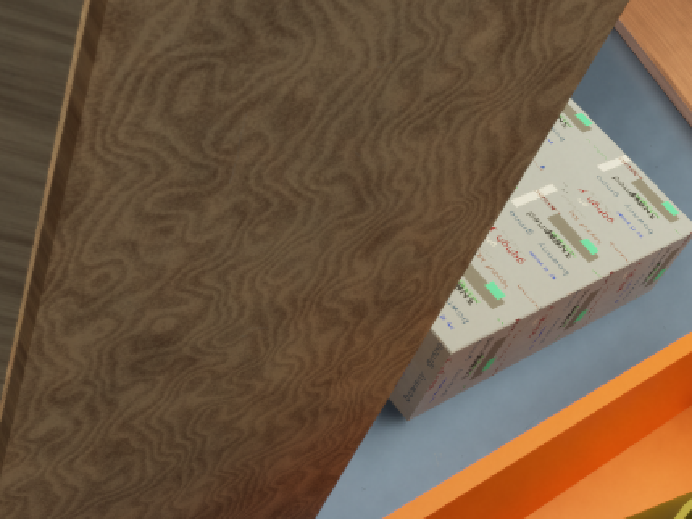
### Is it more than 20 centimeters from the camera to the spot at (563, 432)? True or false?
True

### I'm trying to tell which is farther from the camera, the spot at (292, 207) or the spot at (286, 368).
The spot at (286, 368)

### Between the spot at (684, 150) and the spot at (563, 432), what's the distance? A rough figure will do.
43 centimeters

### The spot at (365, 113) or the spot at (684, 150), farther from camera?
The spot at (684, 150)

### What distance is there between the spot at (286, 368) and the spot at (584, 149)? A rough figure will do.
36 centimeters

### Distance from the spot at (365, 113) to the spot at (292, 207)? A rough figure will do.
3 centimeters

